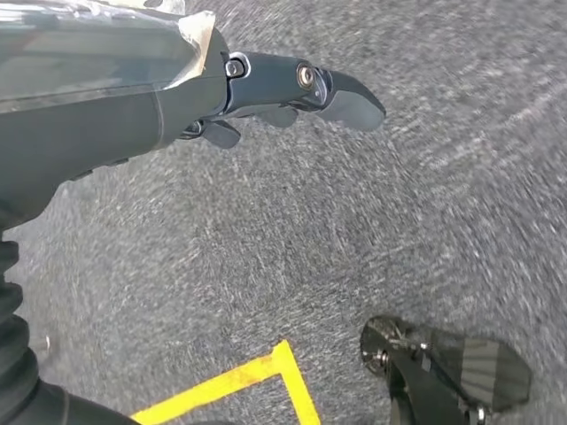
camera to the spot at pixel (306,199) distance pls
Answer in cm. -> 52.5 cm
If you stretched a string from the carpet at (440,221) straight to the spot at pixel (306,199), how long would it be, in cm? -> 17.8 cm
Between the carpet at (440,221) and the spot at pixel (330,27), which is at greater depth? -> the spot at pixel (330,27)
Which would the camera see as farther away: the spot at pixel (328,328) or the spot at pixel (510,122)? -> the spot at pixel (328,328)
